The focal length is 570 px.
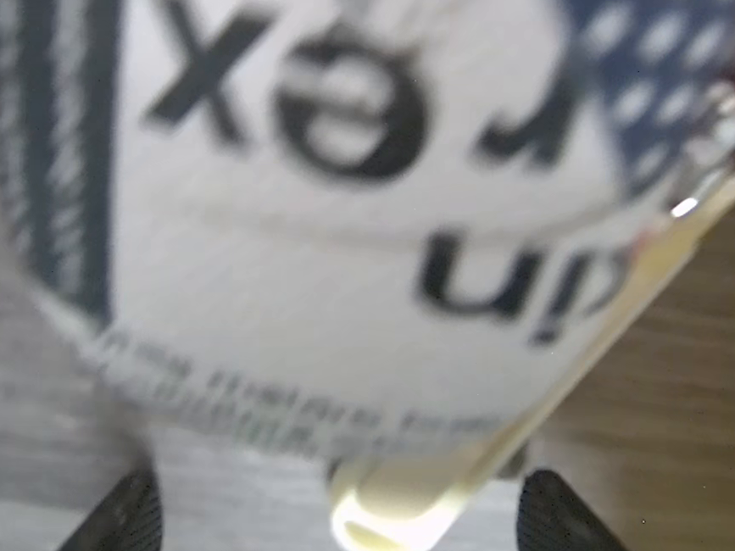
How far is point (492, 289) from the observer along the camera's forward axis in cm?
4.5

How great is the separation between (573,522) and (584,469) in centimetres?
2.4

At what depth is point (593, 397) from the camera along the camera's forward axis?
102 millimetres

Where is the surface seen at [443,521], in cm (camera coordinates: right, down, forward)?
(1.2, 3.6, 9.8)

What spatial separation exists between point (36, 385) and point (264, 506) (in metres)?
0.042

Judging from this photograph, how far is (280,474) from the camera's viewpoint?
0.100 metres

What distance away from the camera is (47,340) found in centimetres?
8.3

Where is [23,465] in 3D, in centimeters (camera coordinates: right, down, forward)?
(-5.5, 2.8, 9.2)

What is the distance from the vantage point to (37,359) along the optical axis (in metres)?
0.084

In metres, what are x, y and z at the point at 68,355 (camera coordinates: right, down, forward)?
(-0.045, 0.011, 0.085)

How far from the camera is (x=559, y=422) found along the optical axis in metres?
0.104

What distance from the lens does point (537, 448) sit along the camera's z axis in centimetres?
10.6

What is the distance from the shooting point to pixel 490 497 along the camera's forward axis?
0.358ft

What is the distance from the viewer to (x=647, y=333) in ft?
0.321
